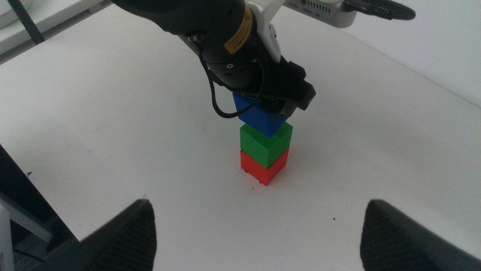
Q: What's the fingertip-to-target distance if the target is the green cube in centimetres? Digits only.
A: 30.6
